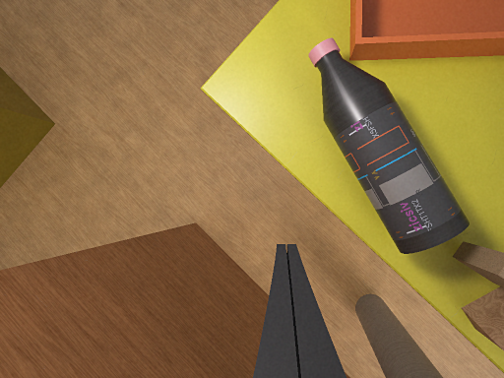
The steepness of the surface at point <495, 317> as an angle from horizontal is 65°.
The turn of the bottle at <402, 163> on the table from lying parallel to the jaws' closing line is 61°.
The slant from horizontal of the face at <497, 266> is 89°.
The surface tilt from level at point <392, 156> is 5°.
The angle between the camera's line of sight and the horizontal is 82°.
